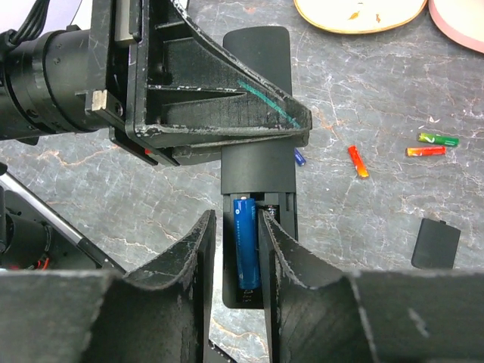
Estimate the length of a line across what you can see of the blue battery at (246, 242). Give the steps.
True span ≈ 4.2 cm
Endpoints: (244, 197), (249, 289)
Span in the image = √((249 - 244)² + (289 - 197)²) = 92 px
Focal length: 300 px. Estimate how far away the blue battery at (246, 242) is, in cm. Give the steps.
Distance from the camera = focal length · true span / span in the image = 300 · 4.2 / 92 = 13.7 cm
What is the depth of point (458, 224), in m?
0.327
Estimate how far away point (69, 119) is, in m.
0.169
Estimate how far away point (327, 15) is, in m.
0.448
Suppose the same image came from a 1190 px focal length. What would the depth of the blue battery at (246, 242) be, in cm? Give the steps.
Distance from the camera = focal length · true span / span in the image = 1190 · 4.2 / 92 = 54.3 cm
